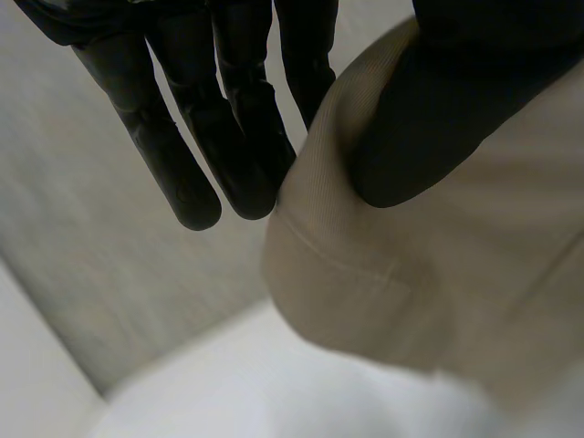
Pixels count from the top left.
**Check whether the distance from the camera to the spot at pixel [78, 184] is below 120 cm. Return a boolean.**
true

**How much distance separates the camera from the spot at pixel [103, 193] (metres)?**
Somewhere near 0.572 m.

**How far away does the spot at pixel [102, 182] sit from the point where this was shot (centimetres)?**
56.9 cm from the camera.

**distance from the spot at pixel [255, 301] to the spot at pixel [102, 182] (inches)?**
12.6 in

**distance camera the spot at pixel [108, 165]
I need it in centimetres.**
Somewhere near 56.7 cm.

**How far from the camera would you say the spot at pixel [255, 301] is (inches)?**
25.0 in.

